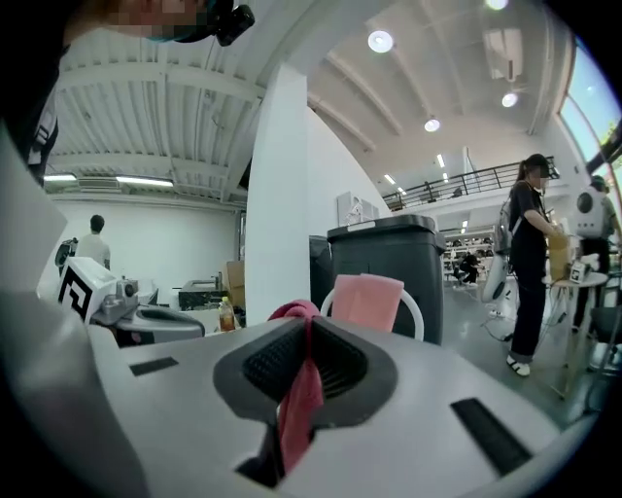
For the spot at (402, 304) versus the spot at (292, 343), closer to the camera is the spot at (292, 343).
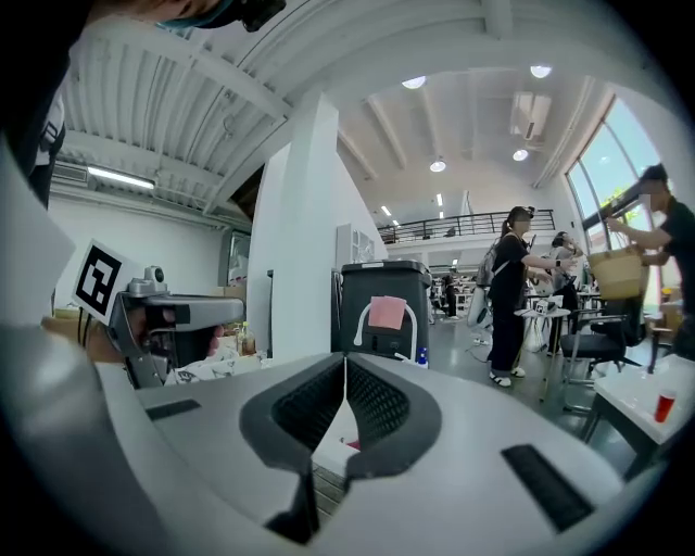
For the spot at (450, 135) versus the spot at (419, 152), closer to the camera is the spot at (450, 135).
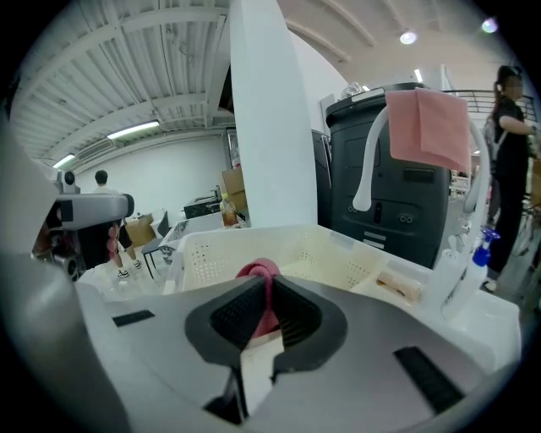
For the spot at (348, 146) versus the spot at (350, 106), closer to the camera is the spot at (350, 106).
